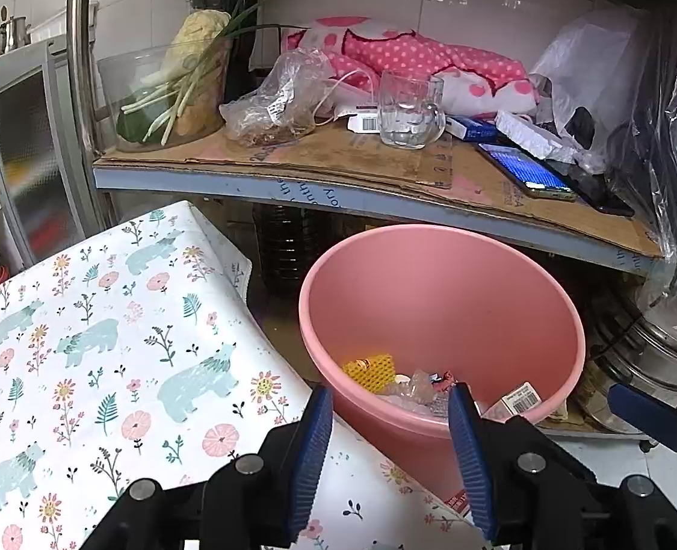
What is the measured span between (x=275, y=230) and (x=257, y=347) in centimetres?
53.9

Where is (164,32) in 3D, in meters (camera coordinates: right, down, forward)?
(-0.456, -0.602, 0.704)

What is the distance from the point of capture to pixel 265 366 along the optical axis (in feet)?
0.744

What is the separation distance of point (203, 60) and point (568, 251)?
1.779 ft

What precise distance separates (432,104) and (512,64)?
0.254 meters

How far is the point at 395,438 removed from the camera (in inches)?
8.43

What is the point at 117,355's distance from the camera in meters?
0.241

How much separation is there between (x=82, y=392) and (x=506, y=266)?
38.1 cm

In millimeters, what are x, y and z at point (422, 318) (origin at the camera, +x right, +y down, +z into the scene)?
(92, 48, 398)

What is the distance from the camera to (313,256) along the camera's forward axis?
78.5 cm

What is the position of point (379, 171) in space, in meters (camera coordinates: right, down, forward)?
(0.042, -0.112, 0.389)

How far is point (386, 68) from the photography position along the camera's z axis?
55.6 cm

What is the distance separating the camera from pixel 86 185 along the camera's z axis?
1.658 feet

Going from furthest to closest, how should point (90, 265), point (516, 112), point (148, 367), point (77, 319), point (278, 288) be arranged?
point (278, 288) > point (516, 112) > point (90, 265) > point (77, 319) > point (148, 367)

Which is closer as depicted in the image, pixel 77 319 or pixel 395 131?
pixel 77 319

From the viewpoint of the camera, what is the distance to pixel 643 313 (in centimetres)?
35.9

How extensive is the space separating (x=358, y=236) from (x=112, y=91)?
446mm

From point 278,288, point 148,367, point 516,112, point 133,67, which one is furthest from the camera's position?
point 278,288

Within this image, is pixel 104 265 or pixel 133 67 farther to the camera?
pixel 133 67

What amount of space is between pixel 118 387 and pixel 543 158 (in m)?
0.568

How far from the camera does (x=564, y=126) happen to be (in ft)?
1.665

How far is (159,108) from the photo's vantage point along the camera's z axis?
1.460 feet

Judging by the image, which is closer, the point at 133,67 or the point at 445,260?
the point at 445,260
